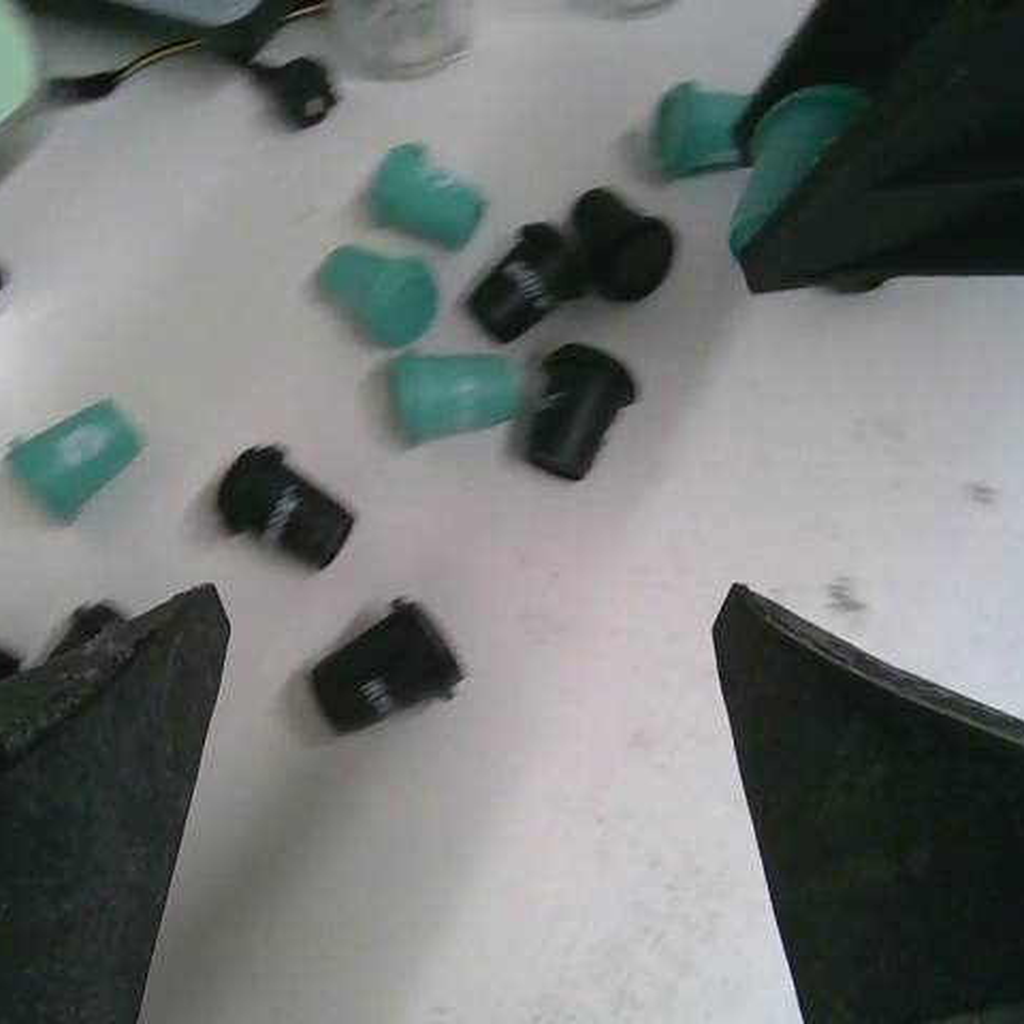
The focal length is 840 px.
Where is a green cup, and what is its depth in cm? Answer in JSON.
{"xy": [65, 464], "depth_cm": 30.2}
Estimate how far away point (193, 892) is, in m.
0.259
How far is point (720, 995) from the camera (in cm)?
23.3
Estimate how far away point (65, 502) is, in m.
0.305
